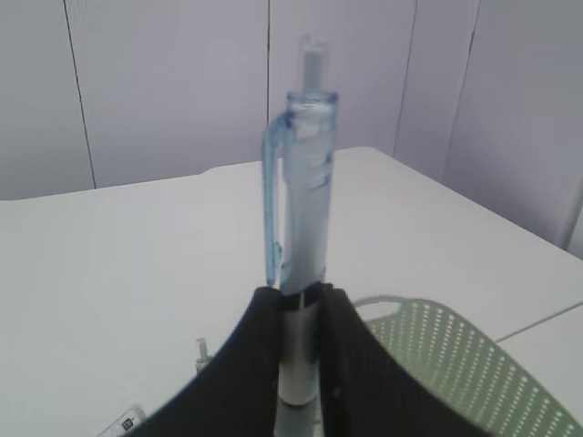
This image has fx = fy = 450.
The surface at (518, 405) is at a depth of 37.0 cm.
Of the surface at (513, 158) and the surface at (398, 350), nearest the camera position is the surface at (398, 350).
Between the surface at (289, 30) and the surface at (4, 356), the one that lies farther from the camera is the surface at (289, 30).
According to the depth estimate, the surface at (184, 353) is 47.7 cm from the camera.
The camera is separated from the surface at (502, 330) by 53.2 cm.
